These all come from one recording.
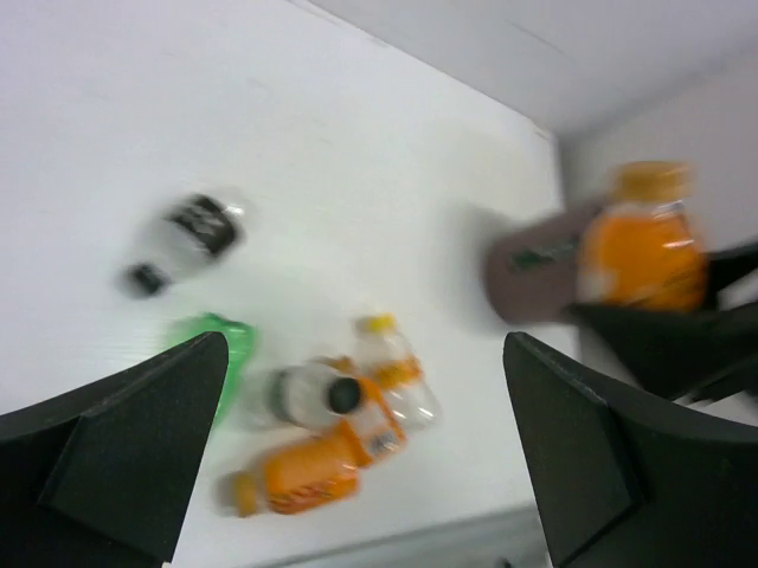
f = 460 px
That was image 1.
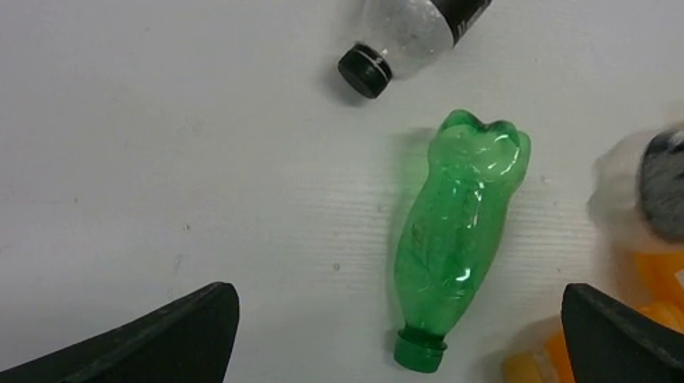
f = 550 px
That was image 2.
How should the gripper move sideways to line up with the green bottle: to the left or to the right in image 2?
right
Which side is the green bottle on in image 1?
left
